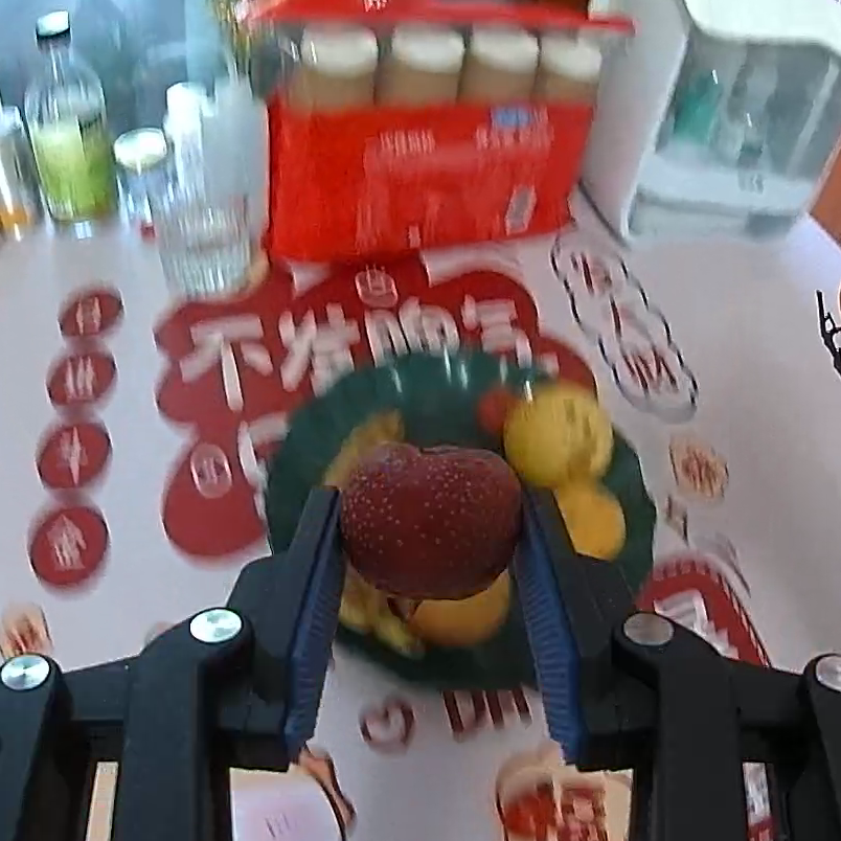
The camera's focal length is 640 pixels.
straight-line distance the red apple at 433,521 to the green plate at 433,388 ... 34 centimeters
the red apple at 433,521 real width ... 3 centimeters
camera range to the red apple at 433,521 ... 10 centimeters
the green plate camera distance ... 44 centimeters
